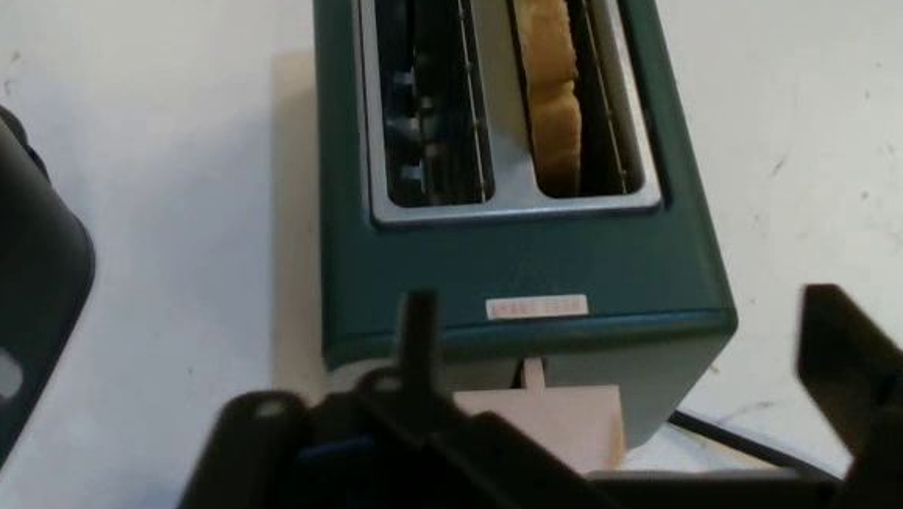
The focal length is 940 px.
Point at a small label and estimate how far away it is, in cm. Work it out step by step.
Location: (534, 306)
Opposite edges: (487, 310), (587, 303)
Size in pixels = √((587 − 487)² + (310 − 303)²) = 100 px
True size ≈ 3.0 cm
Depth = focal length × true size ÷ size in pixels = 940 × 3.0 ÷ 100 = 28.2 cm
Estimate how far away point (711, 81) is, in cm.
51.5
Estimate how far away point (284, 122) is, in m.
0.495
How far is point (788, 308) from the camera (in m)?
0.449
